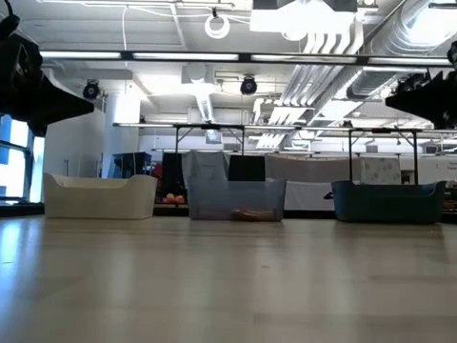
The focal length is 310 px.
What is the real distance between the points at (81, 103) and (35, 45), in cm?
9.9
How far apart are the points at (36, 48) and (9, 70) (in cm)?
11.9
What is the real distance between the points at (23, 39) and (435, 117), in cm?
59.9
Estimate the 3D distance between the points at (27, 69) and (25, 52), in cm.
8.9
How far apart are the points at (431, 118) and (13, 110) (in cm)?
59.6
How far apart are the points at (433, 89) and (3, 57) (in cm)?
55.3
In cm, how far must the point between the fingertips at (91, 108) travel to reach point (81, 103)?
1.6
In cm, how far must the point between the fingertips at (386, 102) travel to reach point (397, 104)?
1.9
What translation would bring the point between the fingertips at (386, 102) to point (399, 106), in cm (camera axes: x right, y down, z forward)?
1.2, 0.9, -1.7
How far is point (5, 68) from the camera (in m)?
0.347
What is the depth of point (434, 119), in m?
0.465
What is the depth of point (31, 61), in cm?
45.3
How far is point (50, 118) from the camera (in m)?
0.444
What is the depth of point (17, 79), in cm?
38.2
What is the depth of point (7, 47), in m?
0.353
